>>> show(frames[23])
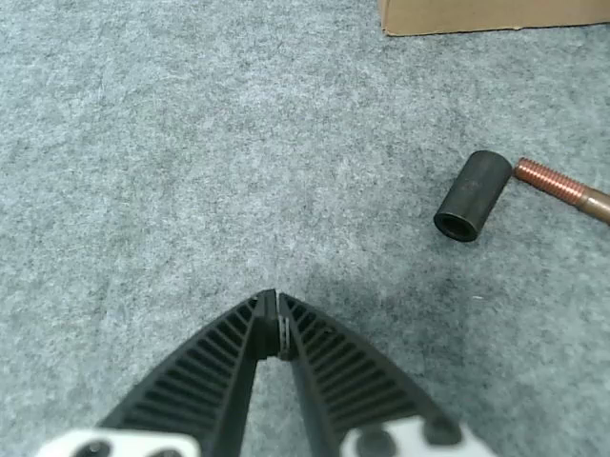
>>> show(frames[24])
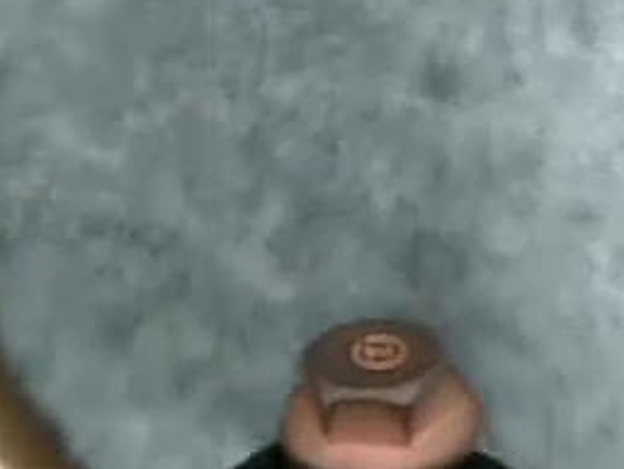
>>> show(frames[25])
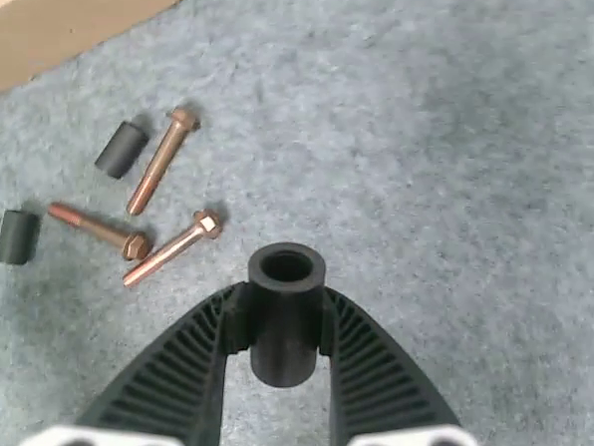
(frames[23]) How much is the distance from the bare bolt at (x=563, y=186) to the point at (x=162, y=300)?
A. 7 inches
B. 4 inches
A.

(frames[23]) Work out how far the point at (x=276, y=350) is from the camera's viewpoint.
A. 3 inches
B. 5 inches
B.

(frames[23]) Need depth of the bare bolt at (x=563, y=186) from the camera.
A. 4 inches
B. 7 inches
B.

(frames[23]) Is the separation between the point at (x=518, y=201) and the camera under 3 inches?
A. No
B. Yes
A.

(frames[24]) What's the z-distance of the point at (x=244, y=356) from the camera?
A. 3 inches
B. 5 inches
B.

